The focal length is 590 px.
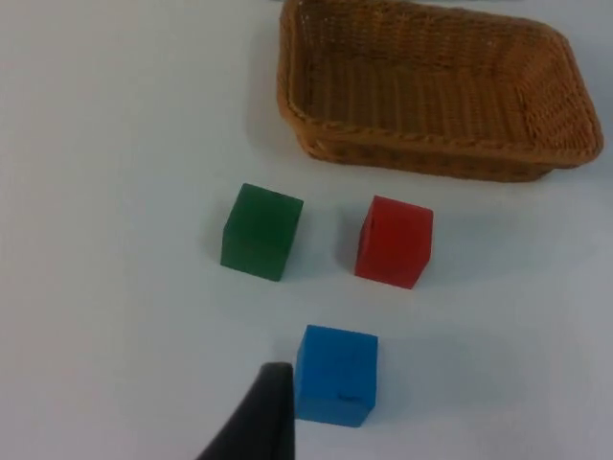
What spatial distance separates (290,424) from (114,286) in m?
0.372

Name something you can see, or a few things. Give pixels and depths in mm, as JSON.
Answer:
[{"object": "green cube", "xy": [261, 231], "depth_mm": 432}, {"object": "blue cube", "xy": [335, 375], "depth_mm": 379}, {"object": "basket", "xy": [316, 129], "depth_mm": 479}, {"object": "red cube", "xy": [393, 241], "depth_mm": 447}]

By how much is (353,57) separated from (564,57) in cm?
20.8

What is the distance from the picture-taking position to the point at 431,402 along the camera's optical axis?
1.417ft

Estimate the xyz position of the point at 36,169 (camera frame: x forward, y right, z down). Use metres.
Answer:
(0.489, -0.225, -0.059)

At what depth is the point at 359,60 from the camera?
2.024 feet

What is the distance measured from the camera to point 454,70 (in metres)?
0.632

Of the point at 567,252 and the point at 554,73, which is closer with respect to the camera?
the point at 567,252

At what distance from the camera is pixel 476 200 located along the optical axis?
1.806ft

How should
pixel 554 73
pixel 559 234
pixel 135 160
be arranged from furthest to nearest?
pixel 554 73 → pixel 559 234 → pixel 135 160

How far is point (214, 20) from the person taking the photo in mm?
632

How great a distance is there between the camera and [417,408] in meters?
0.428

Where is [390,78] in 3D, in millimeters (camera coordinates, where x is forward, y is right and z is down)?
(610, 83, -168)

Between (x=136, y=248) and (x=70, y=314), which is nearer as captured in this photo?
(x=70, y=314)

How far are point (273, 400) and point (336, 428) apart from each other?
0.331 metres

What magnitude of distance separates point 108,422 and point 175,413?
4.3 cm

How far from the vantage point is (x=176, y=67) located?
0.583m

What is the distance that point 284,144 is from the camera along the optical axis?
0.551m
